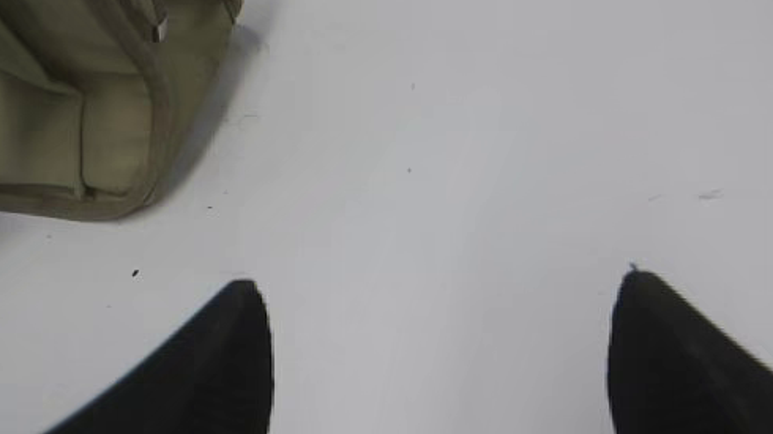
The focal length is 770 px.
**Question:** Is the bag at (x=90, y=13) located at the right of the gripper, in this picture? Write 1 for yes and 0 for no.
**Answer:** 0

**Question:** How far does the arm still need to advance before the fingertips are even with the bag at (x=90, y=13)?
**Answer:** Roughly 0.221 meters.

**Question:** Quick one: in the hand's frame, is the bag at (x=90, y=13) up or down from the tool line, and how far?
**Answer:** 0.003 meters up.

